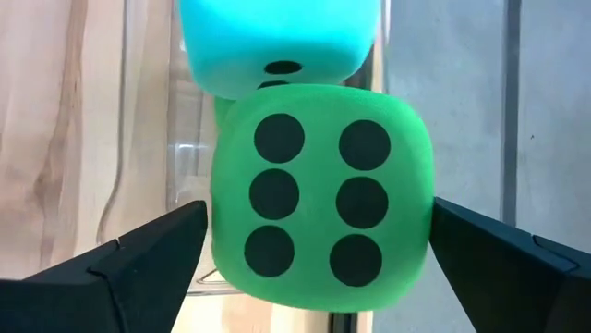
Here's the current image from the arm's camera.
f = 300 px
How wide do my fingers need to spread to hold the green die near [323, 172] (centimetres)? Number only. 7.5
